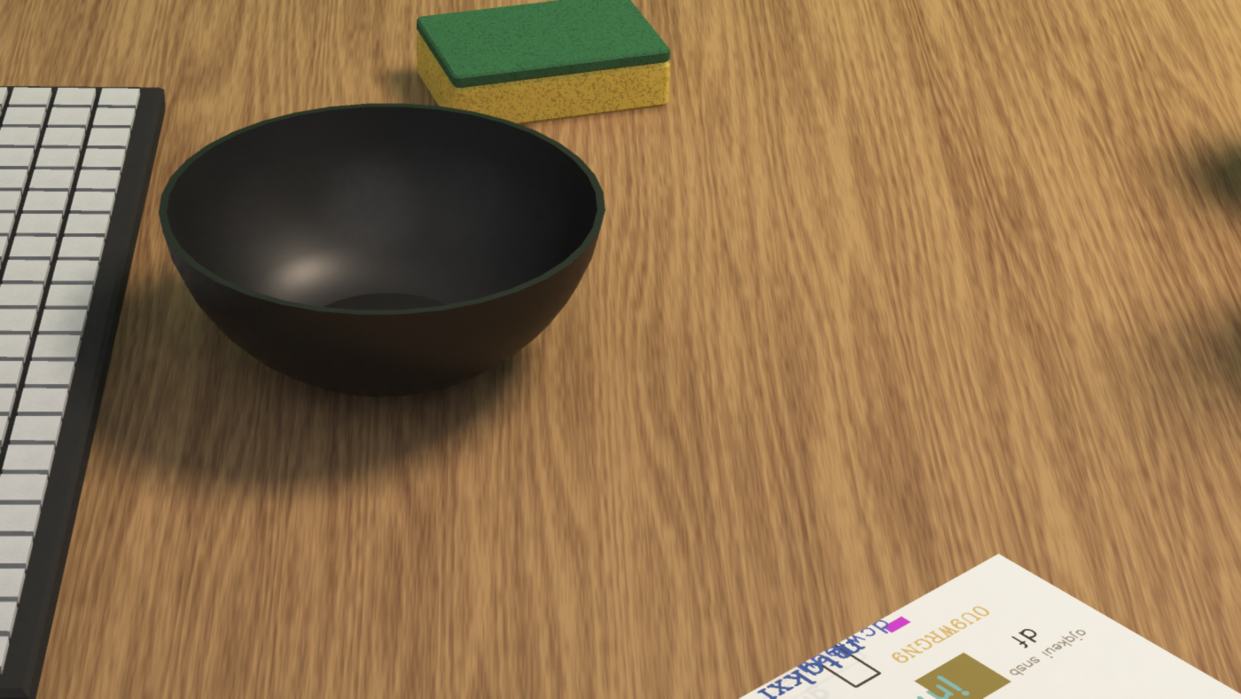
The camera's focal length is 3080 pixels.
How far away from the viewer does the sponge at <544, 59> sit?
1.34 m
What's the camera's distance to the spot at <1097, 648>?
1.03 m
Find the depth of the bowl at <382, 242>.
1.23 m
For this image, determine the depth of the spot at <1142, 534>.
1.09 m
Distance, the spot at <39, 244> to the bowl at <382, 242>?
0.13 m
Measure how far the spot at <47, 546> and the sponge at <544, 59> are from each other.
0.39 m
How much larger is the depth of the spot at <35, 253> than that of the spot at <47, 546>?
0.17 m
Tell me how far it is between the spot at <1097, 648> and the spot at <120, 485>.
0.35 m
